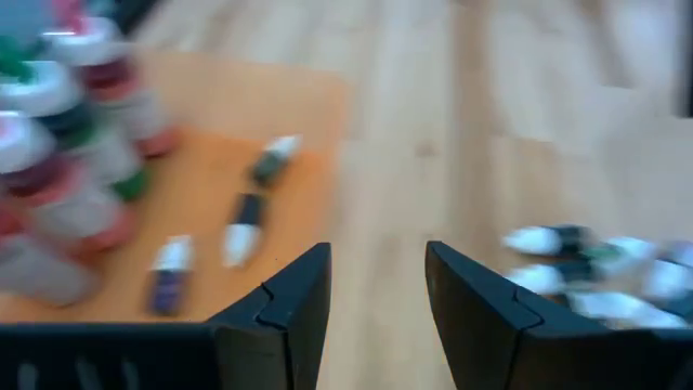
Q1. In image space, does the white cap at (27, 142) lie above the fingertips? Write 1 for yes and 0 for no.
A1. 1.

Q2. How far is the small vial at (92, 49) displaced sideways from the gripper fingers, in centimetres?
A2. Left 15.4 centimetres.

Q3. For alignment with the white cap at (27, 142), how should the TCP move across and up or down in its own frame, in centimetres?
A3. Left 15.8 centimetres, up 2.5 centimetres.

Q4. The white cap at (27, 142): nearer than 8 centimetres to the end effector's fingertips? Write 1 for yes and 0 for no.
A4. 0

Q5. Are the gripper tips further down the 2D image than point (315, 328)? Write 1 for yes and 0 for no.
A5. 0.

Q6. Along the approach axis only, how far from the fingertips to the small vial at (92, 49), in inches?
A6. ~4.5 inches.

